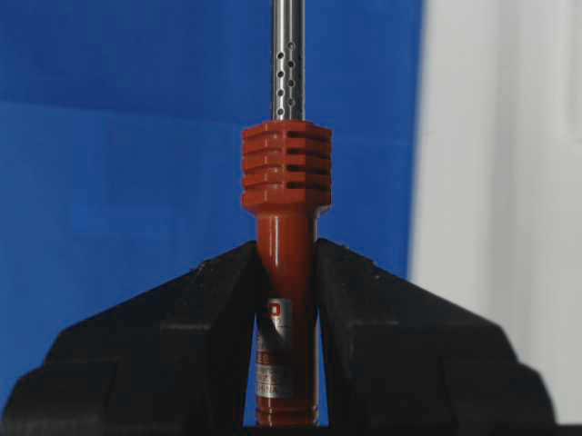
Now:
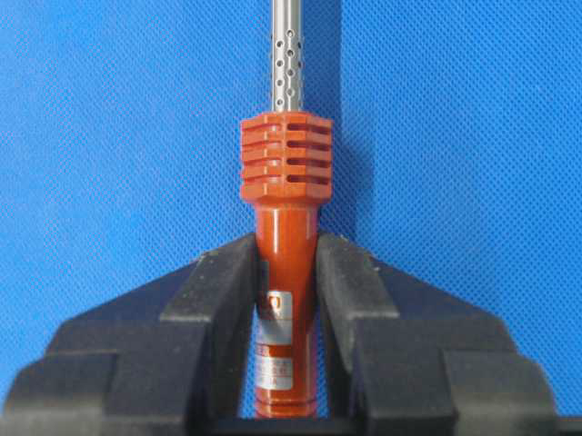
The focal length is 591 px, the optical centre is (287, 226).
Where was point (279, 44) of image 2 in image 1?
moved
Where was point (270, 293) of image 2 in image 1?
moved
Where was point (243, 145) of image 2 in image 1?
moved
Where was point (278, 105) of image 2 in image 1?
moved
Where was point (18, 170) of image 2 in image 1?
out of view
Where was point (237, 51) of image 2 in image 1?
out of view
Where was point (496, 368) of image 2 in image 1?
on the gripper
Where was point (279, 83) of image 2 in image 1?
moved
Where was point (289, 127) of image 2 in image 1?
moved
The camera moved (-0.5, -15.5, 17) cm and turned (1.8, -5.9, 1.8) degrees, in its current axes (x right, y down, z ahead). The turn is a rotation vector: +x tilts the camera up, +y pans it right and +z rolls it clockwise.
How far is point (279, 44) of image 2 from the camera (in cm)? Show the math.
Match in image 1: it moved, so can't triangulate
Depth by eye ≈ 16.0 cm
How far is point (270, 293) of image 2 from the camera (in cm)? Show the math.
Match in image 1: it moved, so can't triangulate
Depth by eye ≈ 15.2 cm
